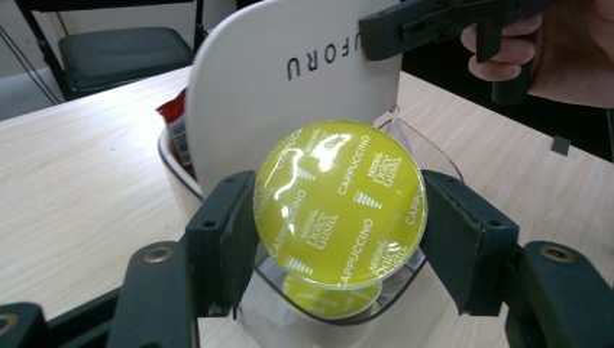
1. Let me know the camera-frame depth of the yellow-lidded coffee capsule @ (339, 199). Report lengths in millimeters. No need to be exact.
85
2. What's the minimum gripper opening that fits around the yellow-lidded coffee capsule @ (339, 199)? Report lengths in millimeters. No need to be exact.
47
